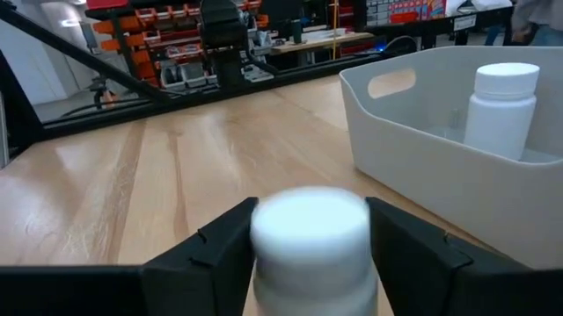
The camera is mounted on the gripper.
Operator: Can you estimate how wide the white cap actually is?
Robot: Approximately 3 centimetres
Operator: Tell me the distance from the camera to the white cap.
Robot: Approximately 8 centimetres
